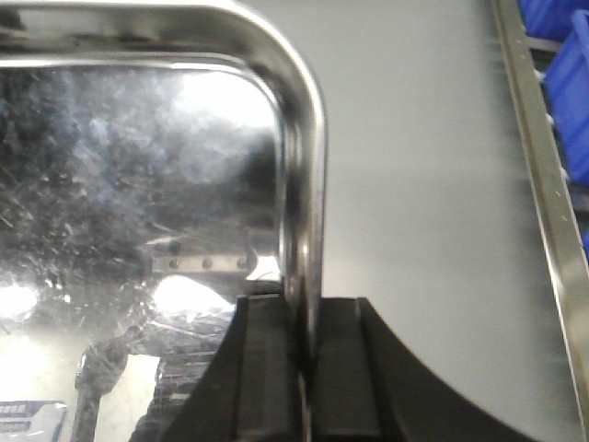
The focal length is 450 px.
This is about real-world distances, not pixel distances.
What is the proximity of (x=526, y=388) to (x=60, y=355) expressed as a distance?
42.05 inches

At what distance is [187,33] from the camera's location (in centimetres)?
13.2

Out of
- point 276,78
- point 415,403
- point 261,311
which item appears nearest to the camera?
point 415,403

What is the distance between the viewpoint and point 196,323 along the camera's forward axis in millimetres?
153

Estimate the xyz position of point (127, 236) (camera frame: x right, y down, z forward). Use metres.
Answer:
(-0.056, 0.010, 0.153)

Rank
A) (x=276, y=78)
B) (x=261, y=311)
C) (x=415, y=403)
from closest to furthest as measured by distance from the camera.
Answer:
(x=415, y=403) → (x=261, y=311) → (x=276, y=78)

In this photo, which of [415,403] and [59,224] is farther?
[59,224]

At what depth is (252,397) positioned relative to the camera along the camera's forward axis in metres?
0.081

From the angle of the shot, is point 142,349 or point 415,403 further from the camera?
point 142,349

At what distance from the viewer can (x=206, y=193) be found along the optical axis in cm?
15.0

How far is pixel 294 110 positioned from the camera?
13.6cm

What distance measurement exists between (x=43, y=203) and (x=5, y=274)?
0.027m

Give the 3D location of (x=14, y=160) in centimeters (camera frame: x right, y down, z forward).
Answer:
(-9.2, -1.5, 15.1)

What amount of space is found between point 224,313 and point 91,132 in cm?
7.3

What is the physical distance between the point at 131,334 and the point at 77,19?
0.320 ft

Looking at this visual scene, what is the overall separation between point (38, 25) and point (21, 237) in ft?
0.224

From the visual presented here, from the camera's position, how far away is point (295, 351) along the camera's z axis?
0.322 feet

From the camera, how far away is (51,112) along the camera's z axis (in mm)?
147

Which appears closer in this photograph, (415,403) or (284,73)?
(415,403)

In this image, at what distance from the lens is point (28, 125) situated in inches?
5.84

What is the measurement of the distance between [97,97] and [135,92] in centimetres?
1.2

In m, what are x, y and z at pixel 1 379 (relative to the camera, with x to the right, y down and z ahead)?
(-0.098, 0.058, 0.154)

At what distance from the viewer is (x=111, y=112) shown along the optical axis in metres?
0.146
